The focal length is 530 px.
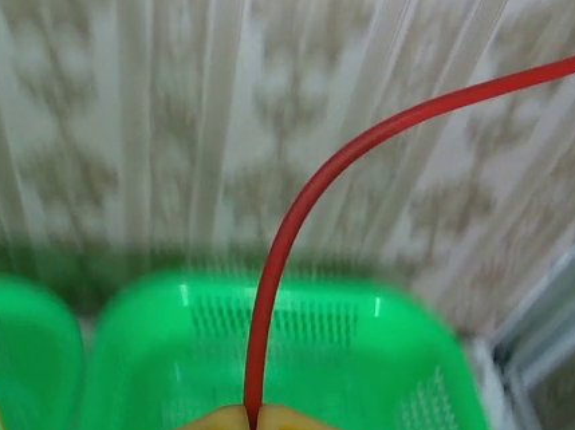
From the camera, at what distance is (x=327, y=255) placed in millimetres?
438

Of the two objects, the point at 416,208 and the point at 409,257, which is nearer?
the point at 416,208

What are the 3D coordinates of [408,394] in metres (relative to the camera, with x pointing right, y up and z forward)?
(0.096, -0.143, 0.420)

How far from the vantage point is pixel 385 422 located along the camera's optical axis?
0.432 meters

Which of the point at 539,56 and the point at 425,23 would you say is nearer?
the point at 425,23

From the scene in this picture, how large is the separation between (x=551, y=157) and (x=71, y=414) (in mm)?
361

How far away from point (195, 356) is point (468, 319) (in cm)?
27.4

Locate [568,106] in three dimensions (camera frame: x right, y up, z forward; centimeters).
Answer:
(18.0, 6.9, 35.1)

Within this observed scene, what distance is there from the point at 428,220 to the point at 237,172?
15.7cm

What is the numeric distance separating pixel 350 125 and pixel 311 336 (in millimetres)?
181

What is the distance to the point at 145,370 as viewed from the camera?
382 millimetres

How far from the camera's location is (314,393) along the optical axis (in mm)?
442

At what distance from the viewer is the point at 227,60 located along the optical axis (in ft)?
1.001

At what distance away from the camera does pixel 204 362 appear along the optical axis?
16.75 inches

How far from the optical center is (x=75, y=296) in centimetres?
44.8

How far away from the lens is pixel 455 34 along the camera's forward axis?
0.307 m

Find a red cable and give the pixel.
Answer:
(333, 165)
